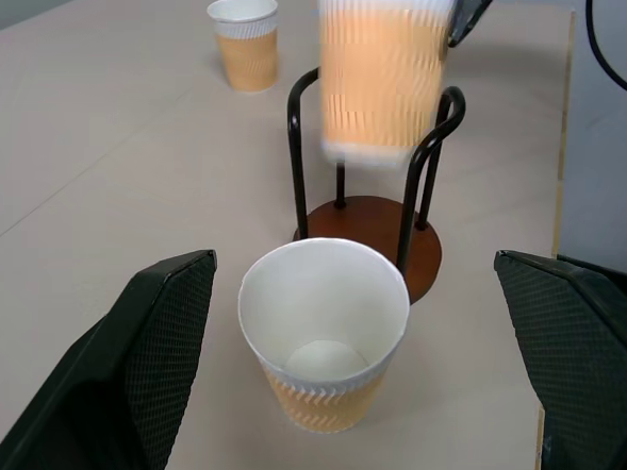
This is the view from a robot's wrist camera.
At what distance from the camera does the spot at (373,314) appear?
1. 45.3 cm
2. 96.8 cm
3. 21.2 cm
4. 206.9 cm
3. 21.2 cm

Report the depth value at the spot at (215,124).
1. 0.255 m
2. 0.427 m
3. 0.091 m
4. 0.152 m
2. 0.427 m

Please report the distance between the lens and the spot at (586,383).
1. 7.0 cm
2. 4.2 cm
1. 7.0 cm

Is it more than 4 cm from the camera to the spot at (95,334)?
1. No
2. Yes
2. Yes

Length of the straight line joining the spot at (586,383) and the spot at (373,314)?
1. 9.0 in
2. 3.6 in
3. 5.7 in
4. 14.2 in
3. 5.7 in

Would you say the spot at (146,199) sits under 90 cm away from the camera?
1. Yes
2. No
1. Yes

